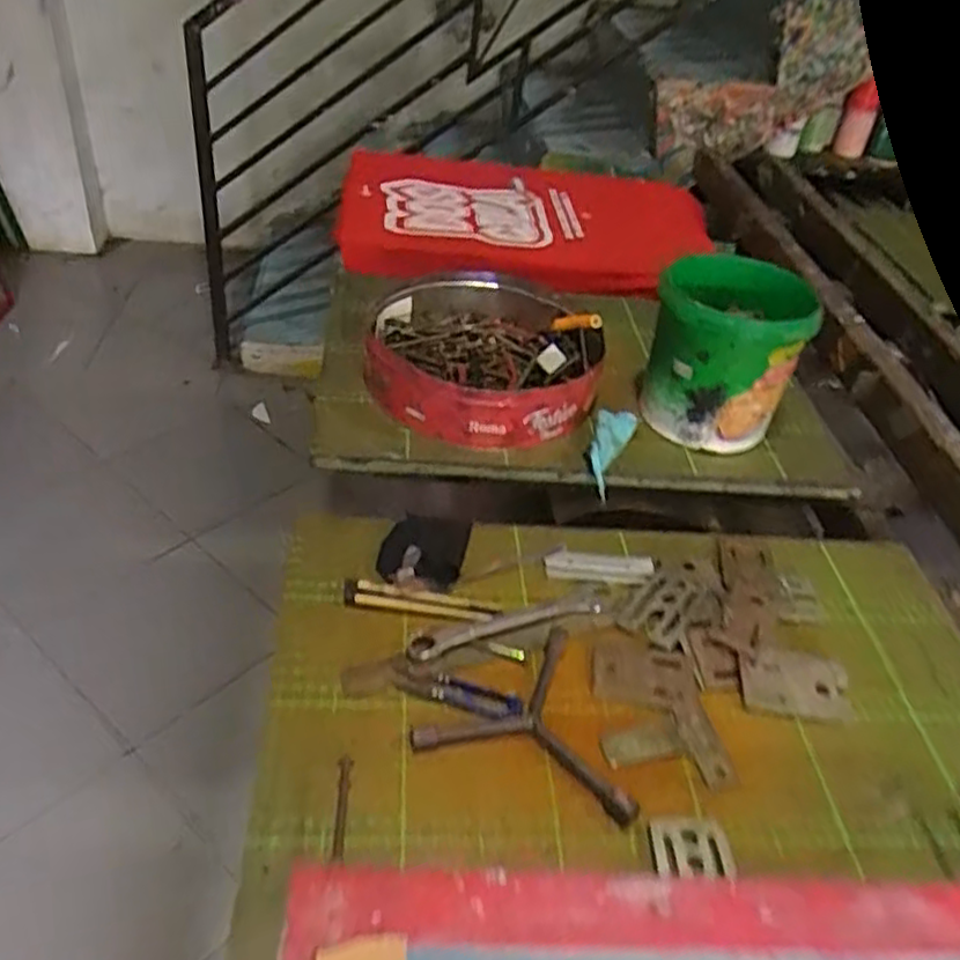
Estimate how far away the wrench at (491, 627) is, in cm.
65.5
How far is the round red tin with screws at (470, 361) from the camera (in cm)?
90.7
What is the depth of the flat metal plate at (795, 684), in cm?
63.8
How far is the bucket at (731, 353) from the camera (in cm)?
86.4
